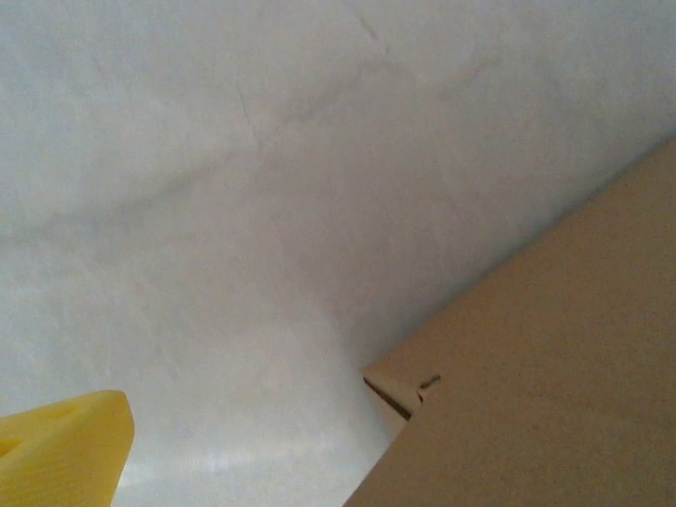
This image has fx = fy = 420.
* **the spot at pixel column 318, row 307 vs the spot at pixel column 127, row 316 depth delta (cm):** 2.8
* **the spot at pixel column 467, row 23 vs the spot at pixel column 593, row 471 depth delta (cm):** 11.3
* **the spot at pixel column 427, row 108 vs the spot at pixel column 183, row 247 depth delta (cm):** 3.4
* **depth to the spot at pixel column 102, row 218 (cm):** 13.5
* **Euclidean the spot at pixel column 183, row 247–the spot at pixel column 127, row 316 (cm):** 3.0
